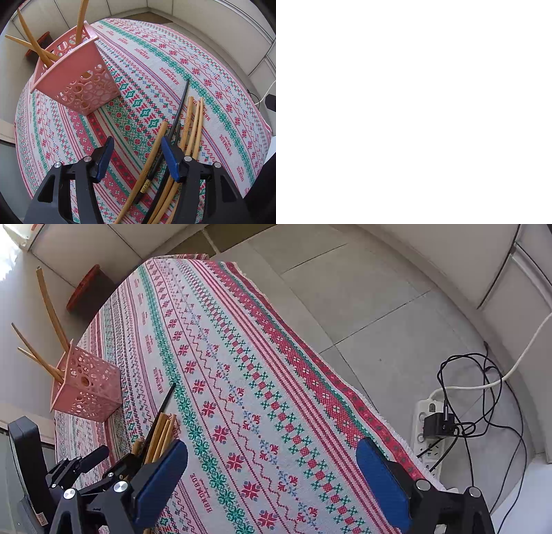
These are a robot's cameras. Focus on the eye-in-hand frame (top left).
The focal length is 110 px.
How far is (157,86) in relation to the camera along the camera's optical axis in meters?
0.155

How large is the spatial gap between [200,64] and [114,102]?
0.172m

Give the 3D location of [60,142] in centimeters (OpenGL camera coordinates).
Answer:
(-13.4, -5.3, -14.2)

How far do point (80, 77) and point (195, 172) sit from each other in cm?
12.5

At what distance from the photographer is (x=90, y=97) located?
12.2 cm

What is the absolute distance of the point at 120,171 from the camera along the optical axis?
0.400 ft

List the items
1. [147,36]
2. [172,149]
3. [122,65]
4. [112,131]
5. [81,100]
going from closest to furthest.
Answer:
[172,149], [81,100], [112,131], [122,65], [147,36]

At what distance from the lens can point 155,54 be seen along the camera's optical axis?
178 mm

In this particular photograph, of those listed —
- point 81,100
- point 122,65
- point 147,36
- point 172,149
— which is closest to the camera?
point 172,149

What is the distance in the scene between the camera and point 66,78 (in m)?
0.077

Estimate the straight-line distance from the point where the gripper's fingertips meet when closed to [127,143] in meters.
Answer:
0.014

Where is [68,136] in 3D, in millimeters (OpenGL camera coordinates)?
(-113, -39, -145)

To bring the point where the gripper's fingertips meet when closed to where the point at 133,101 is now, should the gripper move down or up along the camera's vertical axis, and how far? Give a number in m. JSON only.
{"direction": "up", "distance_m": 0.051}

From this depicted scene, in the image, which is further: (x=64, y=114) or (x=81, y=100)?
(x=64, y=114)

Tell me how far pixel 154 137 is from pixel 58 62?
13.1cm

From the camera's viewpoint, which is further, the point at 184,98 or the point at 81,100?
the point at 184,98

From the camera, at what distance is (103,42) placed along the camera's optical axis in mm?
213

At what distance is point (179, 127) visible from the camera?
12.9 centimetres

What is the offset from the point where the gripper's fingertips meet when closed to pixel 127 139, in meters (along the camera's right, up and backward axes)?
(-0.014, 0.000, -0.005)

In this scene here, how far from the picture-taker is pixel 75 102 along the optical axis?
114 millimetres

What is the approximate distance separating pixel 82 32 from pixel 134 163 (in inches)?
6.97

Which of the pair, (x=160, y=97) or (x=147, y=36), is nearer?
(x=160, y=97)

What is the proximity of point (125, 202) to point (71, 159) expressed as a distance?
0.338 feet

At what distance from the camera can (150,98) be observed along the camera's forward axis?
150 millimetres

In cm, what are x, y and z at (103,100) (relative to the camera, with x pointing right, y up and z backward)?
(-4.9, 1.7, -14.4)

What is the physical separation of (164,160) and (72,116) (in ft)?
0.523

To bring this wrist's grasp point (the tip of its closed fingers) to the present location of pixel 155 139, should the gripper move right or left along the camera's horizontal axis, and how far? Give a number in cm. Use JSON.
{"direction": "right", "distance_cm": 2.2}
